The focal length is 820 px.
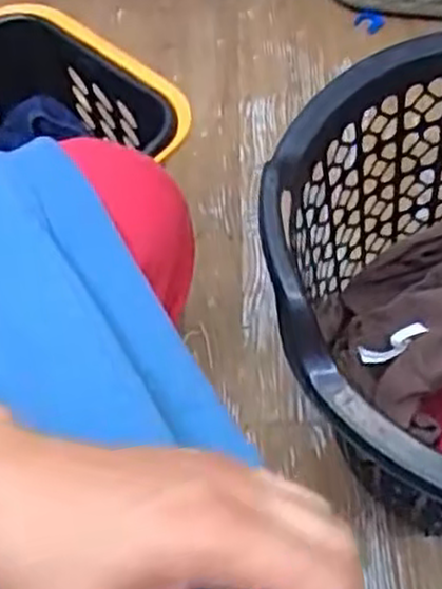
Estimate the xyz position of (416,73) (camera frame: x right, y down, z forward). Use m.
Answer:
(0.179, -0.204, 0.733)

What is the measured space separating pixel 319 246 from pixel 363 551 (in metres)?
0.317

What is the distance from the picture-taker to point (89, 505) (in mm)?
274

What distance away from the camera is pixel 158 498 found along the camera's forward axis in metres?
0.272

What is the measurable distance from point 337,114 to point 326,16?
568mm

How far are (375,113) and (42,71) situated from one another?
330 millimetres

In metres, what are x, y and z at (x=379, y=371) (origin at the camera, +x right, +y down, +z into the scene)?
(0.139, 0.067, 0.709)

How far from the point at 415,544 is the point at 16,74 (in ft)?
2.029

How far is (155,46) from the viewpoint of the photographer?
3.950 ft

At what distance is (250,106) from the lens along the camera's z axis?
1145mm

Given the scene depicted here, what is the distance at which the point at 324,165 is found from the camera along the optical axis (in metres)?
0.724

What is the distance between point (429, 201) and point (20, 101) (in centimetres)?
44.2

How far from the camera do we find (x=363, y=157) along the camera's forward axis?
2.601 feet

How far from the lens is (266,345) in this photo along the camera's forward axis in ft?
3.220

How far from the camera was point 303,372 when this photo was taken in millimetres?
568

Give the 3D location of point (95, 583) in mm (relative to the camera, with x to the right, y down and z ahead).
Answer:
(-38, 89, 264)

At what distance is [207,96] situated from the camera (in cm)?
114.8

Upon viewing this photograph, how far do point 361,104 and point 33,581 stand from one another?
563 mm
